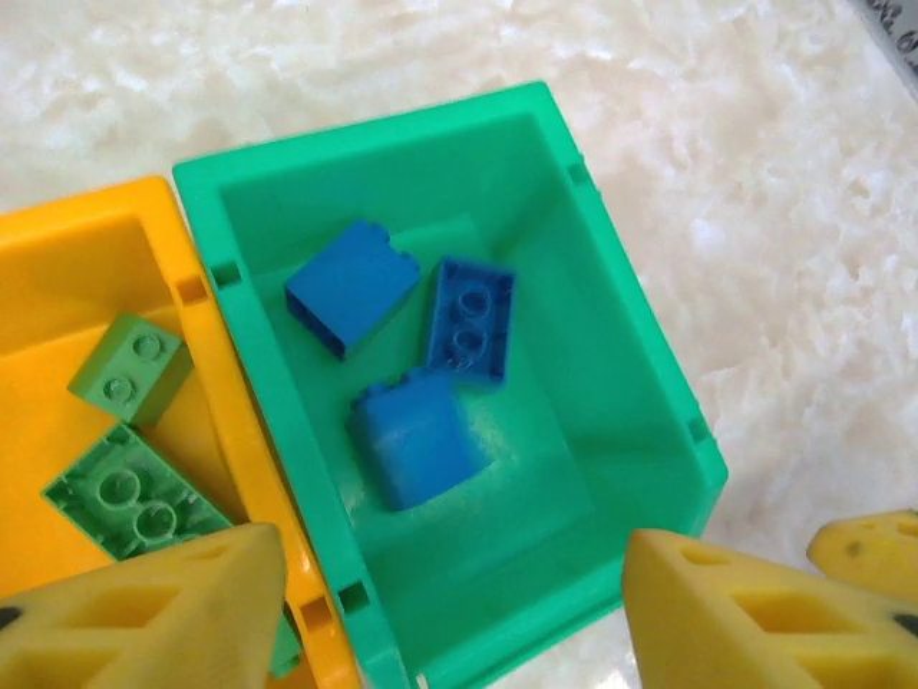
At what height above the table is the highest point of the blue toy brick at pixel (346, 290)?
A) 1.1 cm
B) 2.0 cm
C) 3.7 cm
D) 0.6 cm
C
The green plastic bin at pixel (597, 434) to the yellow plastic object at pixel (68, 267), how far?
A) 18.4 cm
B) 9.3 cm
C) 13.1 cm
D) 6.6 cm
A
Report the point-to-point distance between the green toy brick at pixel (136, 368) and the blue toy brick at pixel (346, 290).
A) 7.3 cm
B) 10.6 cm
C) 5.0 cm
A
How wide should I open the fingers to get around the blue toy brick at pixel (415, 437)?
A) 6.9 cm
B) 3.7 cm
B
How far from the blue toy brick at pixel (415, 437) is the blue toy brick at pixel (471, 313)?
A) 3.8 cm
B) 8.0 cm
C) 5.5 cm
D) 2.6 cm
C
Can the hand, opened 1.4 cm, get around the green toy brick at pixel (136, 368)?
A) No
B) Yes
A
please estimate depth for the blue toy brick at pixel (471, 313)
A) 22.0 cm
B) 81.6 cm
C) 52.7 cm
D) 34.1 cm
A
